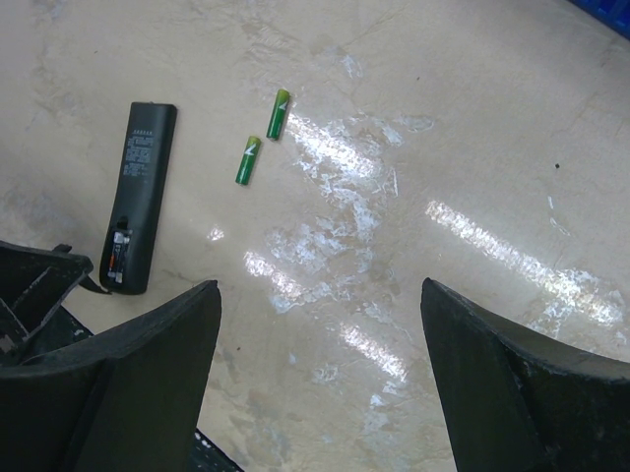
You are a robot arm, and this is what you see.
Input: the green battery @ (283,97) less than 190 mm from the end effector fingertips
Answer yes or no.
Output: no
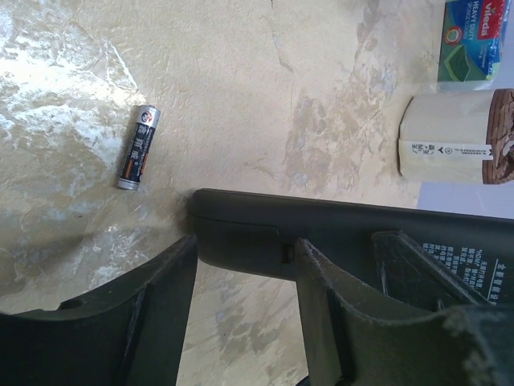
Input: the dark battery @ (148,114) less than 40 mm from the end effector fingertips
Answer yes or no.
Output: no
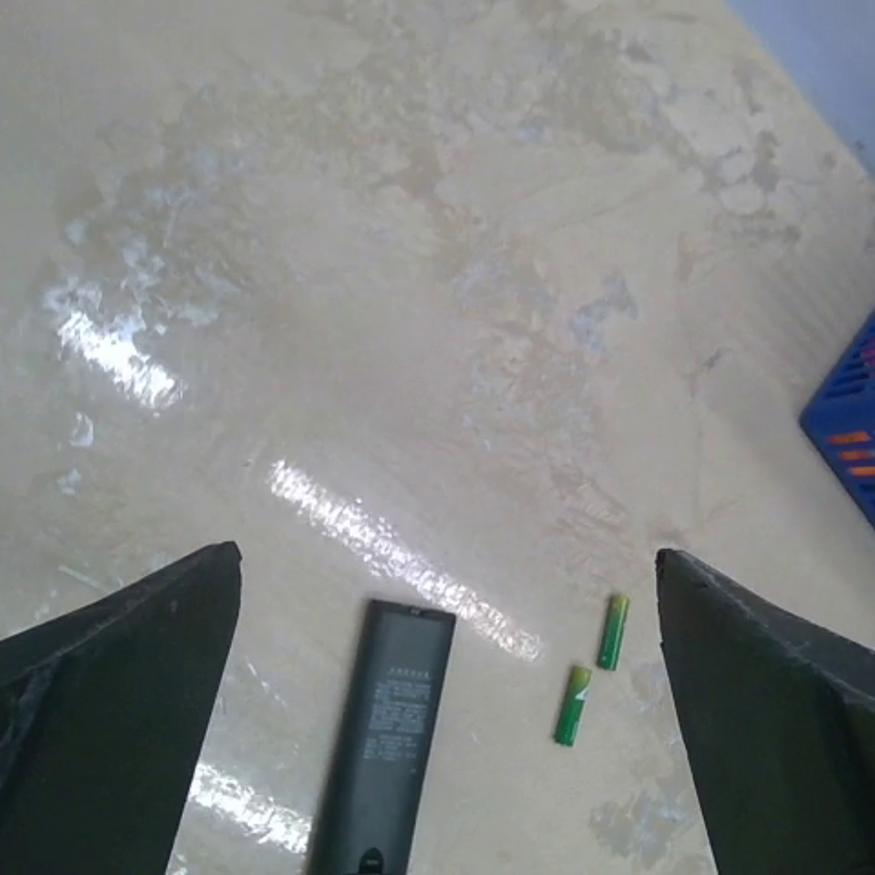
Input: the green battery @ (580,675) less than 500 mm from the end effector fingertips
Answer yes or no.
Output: yes
